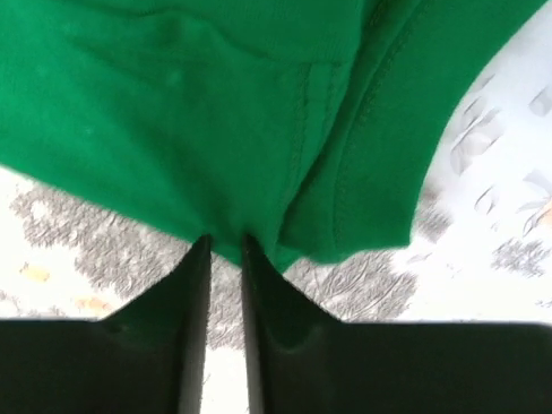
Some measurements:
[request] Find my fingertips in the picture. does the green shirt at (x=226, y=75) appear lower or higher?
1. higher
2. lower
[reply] 1
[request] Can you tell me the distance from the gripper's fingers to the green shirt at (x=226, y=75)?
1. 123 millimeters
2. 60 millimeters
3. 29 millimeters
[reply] 2
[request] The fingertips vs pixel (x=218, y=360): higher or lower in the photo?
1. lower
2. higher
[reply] 2
